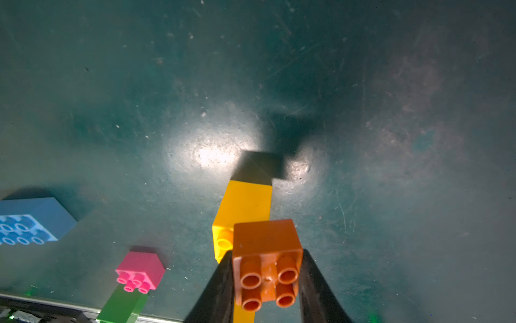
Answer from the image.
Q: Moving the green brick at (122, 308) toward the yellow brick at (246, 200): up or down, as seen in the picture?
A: up
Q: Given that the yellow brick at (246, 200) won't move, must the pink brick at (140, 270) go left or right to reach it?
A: right
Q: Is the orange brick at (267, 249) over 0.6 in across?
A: yes
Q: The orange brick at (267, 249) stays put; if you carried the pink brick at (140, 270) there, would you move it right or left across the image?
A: right
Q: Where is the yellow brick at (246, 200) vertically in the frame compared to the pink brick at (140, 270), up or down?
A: up
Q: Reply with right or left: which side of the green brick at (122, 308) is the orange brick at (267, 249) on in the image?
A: right
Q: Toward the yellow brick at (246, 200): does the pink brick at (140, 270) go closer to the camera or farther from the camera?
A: closer
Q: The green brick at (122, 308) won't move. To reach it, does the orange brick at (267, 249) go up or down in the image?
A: down
